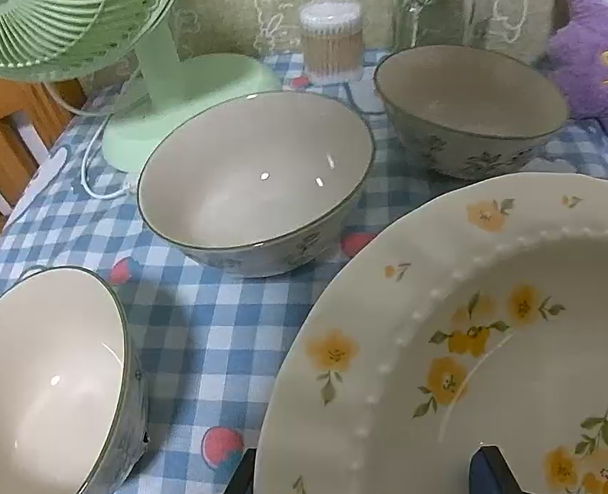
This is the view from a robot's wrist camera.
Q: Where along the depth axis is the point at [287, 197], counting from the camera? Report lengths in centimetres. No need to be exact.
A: 27 centimetres from the camera.
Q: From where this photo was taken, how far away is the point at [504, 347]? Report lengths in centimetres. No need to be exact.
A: Roughly 12 centimetres.
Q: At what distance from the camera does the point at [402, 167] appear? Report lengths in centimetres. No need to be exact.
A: Its depth is about 31 centimetres.
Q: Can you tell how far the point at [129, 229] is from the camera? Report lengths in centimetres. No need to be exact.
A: 31 centimetres or so.
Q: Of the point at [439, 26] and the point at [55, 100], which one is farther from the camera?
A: Looks like the point at [55, 100].
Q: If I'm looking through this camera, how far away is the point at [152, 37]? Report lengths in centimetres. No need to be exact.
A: It's 32 centimetres away.
